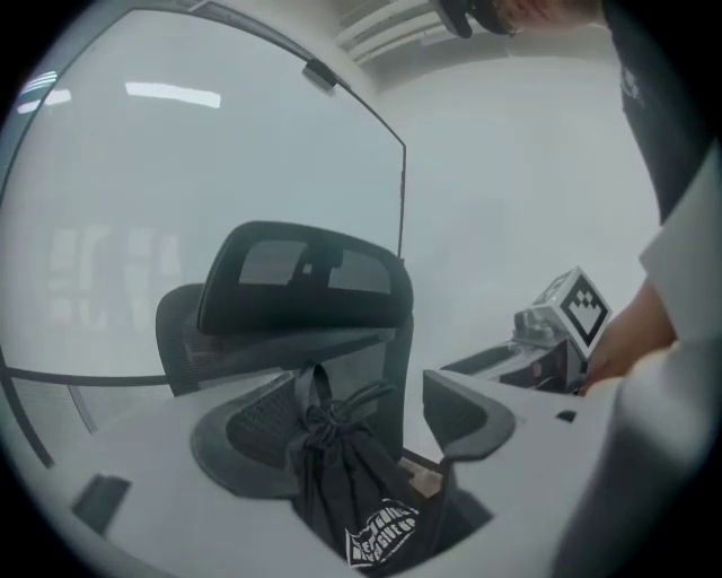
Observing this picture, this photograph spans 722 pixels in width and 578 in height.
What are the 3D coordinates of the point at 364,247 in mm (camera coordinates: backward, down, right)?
(-320, -80, 6)

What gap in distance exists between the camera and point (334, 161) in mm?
420

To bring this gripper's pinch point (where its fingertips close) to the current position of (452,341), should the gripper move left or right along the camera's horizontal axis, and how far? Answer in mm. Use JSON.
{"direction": "right", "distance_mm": 394}

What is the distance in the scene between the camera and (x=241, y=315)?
0.194m

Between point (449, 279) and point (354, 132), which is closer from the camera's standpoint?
point (354, 132)

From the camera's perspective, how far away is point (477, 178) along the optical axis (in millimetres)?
612

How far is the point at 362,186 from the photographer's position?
20.37 inches

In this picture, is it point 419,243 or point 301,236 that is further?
point 419,243

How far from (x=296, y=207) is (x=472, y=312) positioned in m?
0.742

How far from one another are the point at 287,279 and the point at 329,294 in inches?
3.16

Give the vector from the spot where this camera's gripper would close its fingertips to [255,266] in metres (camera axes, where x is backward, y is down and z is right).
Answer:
(-0.098, -0.084, -0.152)

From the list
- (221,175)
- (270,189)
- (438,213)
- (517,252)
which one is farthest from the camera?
(438,213)

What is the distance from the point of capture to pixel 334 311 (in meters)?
0.303

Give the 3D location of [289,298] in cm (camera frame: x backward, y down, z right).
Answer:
(-25.2, 1.4, -11.2)

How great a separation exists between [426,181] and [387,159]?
0.289 meters

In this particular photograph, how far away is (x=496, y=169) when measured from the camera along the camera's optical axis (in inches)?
21.74

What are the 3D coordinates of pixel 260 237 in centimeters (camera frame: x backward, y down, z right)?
(-21.1, -7.3, -14.1)

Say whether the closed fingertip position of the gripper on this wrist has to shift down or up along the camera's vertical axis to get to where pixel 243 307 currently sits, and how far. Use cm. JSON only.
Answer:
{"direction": "up", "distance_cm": 3.0}

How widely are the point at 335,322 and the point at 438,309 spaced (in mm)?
583

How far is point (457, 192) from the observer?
67.5 cm

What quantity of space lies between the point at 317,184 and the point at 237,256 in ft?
1.034

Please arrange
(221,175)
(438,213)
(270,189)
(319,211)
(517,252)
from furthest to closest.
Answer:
(438,213) → (517,252) → (319,211) → (270,189) → (221,175)

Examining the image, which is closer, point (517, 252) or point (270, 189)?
point (270, 189)

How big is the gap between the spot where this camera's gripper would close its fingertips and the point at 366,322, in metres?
0.232

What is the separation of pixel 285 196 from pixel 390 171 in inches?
19.48

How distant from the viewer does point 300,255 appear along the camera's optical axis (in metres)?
0.264

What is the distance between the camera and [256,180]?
28.6 cm
